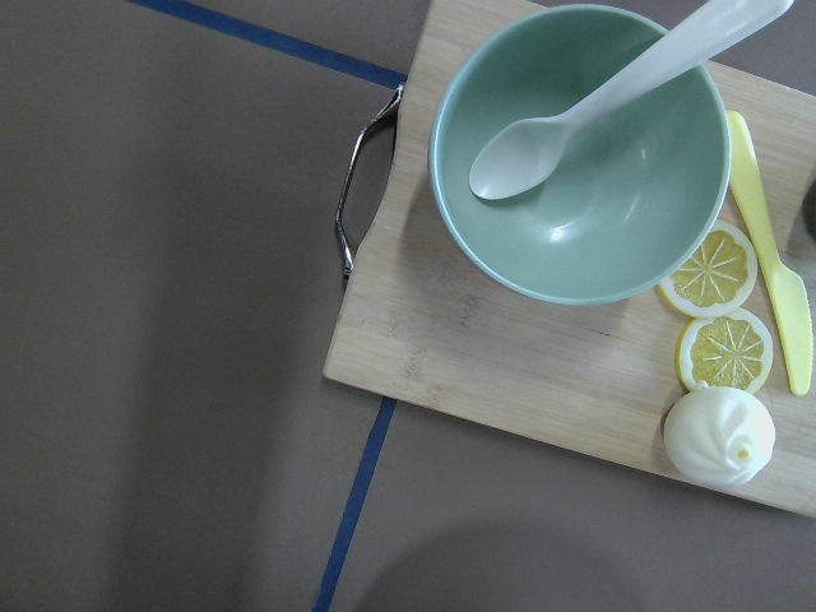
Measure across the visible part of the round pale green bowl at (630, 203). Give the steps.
Physical span: about 13.5 cm
Edge pixels: (475, 51), (684, 260)
Apparent span = sqrt((684 - 475)^2 + (260 - 51)^2) = 296 px
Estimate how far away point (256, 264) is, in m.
0.348
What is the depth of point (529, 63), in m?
0.290
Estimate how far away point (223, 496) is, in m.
0.359
